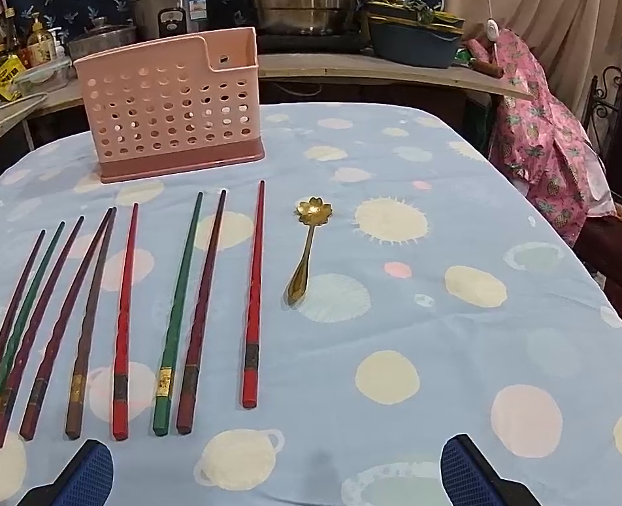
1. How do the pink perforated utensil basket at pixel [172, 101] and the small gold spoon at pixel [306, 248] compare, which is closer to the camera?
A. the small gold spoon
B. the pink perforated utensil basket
A
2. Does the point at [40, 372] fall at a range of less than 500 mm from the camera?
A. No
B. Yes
B
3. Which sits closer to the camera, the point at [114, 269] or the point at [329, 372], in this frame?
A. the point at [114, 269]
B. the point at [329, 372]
B
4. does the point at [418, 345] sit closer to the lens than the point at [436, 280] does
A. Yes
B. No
A
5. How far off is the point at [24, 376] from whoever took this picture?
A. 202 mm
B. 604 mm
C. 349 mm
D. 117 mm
A
